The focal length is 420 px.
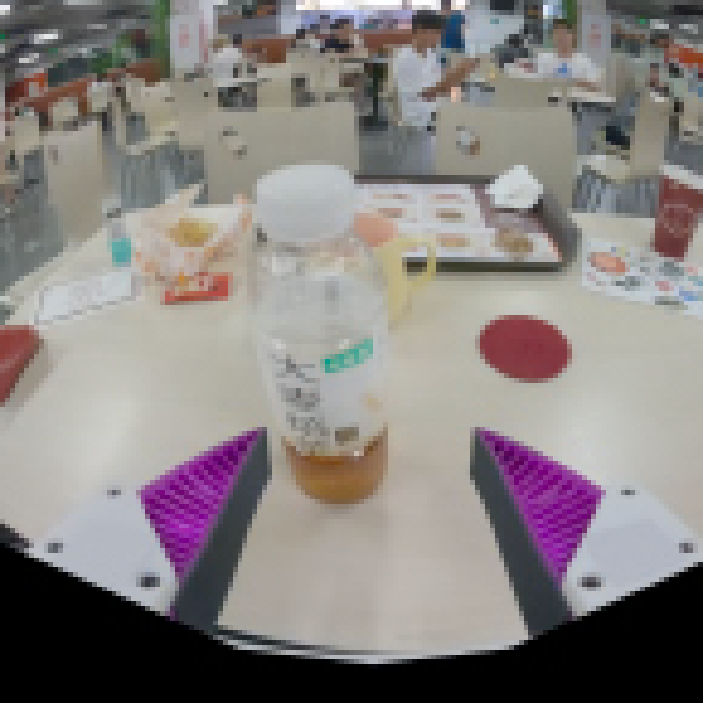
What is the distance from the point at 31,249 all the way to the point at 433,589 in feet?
11.495

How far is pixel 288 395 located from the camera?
0.200m

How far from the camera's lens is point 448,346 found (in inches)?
15.12

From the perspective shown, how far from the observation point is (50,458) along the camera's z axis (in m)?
0.291

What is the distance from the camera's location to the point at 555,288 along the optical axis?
1.451 feet

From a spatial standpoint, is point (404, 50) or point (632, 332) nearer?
point (632, 332)

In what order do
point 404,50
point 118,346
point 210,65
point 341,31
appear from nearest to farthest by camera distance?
point 118,346, point 404,50, point 341,31, point 210,65

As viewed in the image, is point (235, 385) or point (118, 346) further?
point (118, 346)

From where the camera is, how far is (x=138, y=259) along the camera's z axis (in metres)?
0.451

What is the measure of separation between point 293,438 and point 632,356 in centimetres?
32.9

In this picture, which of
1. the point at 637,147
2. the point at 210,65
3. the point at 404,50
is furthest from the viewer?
the point at 210,65

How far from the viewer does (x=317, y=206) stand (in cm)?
15.0

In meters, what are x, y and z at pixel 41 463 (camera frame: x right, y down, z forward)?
(-0.271, 0.112, 0.285)

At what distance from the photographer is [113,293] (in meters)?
0.476

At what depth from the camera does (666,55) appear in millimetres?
4352

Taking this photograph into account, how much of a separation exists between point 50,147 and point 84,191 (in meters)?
0.243

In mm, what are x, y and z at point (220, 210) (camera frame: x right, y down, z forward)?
(-223, -229, 662)

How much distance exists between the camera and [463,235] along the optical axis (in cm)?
52.8

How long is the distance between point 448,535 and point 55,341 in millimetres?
456

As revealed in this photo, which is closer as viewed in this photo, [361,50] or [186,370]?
[186,370]

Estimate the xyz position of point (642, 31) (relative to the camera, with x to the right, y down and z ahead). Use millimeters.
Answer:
(5030, -5232, 4296)

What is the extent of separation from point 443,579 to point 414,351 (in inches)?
8.25

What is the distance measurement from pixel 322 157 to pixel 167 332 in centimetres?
58.3
